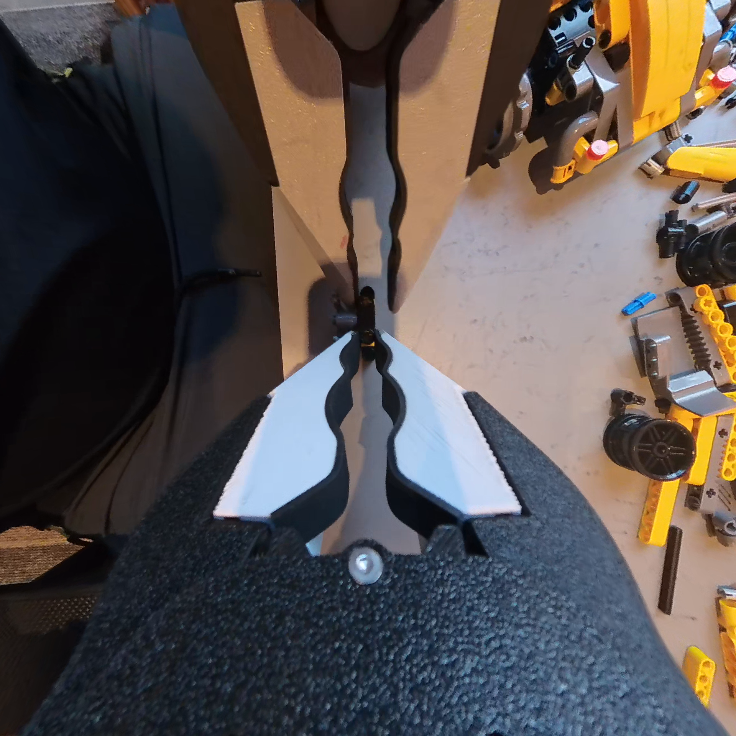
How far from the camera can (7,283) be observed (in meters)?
0.15

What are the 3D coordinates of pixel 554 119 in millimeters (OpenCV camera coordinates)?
(95, -127, 157)

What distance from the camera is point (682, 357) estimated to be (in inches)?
6.61

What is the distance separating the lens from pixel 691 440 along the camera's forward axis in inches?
5.91

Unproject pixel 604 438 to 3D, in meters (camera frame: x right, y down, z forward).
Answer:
(0.130, 0.039, 0.169)

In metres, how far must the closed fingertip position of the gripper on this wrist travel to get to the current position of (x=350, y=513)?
0.10

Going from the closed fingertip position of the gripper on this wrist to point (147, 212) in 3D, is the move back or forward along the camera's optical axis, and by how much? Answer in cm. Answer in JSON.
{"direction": "forward", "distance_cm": 8.0}

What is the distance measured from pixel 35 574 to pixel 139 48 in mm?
1248

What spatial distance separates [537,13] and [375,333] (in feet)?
0.35

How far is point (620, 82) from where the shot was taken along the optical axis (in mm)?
132

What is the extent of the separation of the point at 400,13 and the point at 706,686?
33.1 centimetres

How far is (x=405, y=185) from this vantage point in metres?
0.10

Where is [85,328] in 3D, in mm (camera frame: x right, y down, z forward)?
(-174, -24, 190)

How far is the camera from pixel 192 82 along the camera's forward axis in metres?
0.25

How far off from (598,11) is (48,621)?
1.462ft

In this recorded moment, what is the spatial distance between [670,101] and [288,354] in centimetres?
21.0

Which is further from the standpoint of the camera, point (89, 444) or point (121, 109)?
point (121, 109)

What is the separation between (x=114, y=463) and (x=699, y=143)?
44.3 centimetres

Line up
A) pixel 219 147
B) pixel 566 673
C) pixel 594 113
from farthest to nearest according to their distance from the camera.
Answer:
pixel 219 147, pixel 594 113, pixel 566 673

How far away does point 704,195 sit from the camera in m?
0.17

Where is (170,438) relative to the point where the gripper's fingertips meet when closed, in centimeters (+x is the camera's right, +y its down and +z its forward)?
(-16.1, 7.2, 10.0)

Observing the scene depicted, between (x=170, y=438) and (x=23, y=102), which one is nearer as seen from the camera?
(x=23, y=102)

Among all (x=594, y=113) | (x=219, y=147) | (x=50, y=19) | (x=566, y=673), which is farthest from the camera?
(x=50, y=19)

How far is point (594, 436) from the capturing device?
6.71 inches

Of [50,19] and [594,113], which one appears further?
[50,19]

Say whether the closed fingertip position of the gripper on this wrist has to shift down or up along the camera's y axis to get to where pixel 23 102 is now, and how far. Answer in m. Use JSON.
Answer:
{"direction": "up", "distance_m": 0.132}

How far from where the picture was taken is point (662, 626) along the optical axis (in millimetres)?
171
